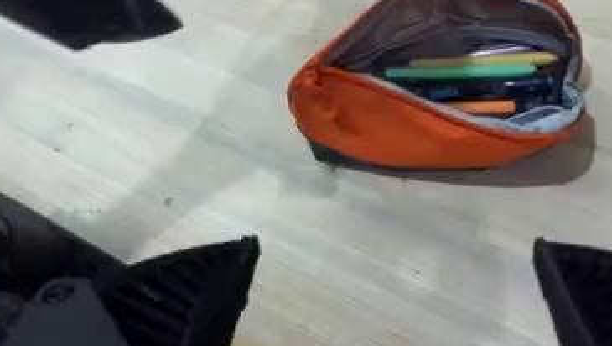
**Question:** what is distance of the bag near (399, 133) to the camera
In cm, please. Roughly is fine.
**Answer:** 44 centimeters from the camera.

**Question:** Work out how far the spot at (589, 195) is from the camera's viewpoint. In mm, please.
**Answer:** Its depth is about 427 millimeters.

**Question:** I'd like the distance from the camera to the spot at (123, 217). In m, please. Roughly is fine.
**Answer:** It's 0.59 meters away.

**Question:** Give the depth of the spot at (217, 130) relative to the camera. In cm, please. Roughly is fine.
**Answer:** About 58 centimeters from the camera.

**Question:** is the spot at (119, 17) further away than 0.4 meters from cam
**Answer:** No

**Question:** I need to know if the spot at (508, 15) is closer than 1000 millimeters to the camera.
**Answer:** Yes

